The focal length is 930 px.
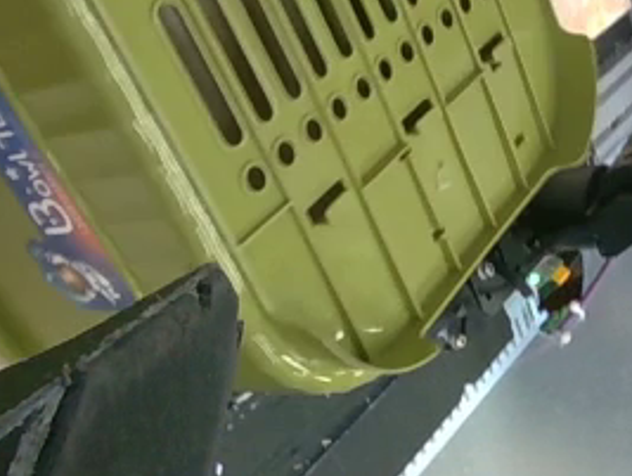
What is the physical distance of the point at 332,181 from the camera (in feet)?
1.121

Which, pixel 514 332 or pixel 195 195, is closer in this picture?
pixel 195 195

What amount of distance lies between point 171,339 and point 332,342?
213mm

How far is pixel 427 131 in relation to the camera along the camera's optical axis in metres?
0.378

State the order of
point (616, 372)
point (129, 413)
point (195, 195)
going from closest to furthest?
point (129, 413), point (195, 195), point (616, 372)

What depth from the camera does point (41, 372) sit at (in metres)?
0.108

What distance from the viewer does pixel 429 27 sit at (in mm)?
379

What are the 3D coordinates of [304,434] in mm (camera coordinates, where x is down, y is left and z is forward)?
(109, 5, 534)

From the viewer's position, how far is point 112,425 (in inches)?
4.37

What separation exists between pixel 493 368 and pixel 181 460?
0.547 metres

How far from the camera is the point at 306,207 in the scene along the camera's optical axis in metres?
0.332

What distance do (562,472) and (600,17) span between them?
38.7 cm

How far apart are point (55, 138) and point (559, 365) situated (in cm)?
52.0

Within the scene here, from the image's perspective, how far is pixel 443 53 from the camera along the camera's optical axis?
1.265 ft

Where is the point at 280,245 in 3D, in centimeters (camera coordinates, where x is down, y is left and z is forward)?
(0.2, 1.1, 32.3)

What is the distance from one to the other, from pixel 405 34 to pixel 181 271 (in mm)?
136

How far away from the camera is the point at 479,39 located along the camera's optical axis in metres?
0.402

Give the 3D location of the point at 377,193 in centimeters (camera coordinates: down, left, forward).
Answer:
(-1.7, -2.4, 35.8)

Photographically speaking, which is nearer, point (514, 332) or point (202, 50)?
point (202, 50)

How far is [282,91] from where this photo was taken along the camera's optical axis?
0.322 m

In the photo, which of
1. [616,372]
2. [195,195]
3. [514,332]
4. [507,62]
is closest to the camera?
[195,195]

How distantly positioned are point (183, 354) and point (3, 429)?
0.137 feet

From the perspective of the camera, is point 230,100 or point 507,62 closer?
point 230,100
